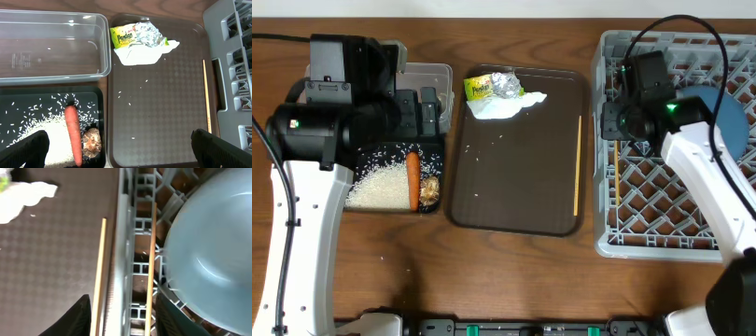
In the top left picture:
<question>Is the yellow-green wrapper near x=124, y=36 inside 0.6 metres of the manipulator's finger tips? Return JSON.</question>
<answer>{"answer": true}</answer>
